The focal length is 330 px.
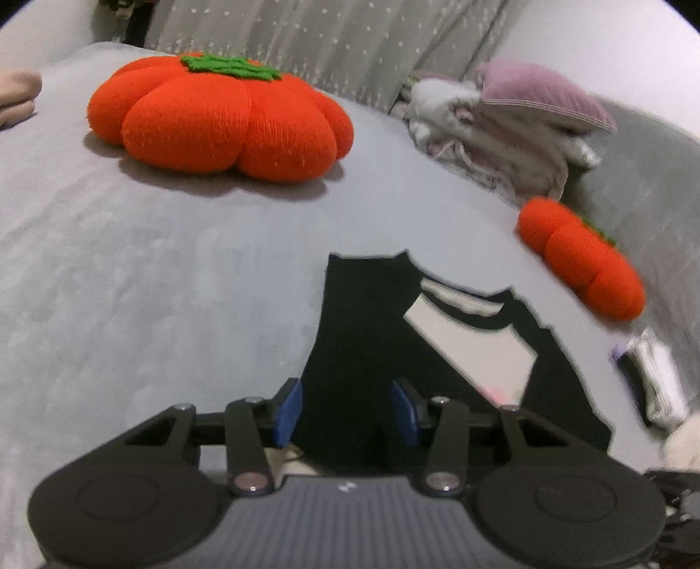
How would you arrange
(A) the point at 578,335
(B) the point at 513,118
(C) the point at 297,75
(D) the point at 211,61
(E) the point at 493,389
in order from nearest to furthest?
(E) the point at 493,389 < (D) the point at 211,61 < (A) the point at 578,335 < (B) the point at 513,118 < (C) the point at 297,75

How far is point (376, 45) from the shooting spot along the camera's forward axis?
1650 mm

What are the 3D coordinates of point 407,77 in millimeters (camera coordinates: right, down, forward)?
(406, -1565, 1796)

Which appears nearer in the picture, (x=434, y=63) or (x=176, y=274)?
(x=176, y=274)

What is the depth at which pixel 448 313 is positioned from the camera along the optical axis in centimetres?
29.9

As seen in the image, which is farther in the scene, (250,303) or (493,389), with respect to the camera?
(493,389)

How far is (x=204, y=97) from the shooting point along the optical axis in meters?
0.257

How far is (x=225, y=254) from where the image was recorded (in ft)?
0.797

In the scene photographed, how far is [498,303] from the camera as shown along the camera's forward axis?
35.9 cm

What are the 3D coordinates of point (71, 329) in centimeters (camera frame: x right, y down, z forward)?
(-16.3, 1.2, 14.3)

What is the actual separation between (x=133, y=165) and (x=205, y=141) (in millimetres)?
95

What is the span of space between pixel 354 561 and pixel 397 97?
95.47 inches

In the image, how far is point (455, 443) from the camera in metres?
0.077

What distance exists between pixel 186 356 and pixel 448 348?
0.202 m

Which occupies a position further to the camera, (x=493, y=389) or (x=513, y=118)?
(x=513, y=118)

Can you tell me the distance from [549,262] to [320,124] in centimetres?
51.6

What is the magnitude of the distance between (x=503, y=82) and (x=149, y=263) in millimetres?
951

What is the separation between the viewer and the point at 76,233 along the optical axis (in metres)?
0.187

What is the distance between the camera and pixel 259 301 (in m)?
0.225

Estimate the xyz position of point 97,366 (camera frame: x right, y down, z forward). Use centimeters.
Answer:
(-13.7, 3.1, 13.9)

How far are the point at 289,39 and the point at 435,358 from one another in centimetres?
222.8

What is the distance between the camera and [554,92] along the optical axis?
24.01 inches

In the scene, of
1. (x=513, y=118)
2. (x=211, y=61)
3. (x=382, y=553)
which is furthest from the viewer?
(x=513, y=118)
